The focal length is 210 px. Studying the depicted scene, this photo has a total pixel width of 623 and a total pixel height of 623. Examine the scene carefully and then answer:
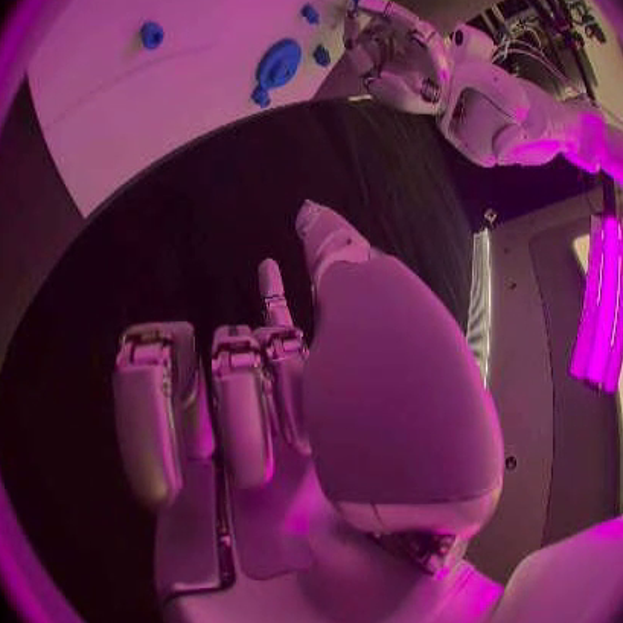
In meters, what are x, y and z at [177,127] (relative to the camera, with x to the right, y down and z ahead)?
(-0.144, -0.152, 0.156)

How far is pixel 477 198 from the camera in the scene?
6.484 feet

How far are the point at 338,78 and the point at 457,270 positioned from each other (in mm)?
1712

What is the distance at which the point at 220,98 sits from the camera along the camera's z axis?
0.169 meters

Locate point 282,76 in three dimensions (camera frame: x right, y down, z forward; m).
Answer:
(-0.039, -0.222, 0.181)

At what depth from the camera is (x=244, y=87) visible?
0.591 feet

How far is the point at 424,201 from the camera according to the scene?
1.288 metres

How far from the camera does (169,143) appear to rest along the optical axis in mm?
166

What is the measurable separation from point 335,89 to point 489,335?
177.2 cm

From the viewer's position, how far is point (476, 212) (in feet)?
6.747

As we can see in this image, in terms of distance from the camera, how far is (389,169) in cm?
107.1

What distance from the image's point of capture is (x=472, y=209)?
6.760 feet

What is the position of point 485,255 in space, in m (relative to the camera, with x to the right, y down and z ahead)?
(1.981, -0.513, 1.791)

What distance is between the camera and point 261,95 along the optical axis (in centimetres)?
19.9
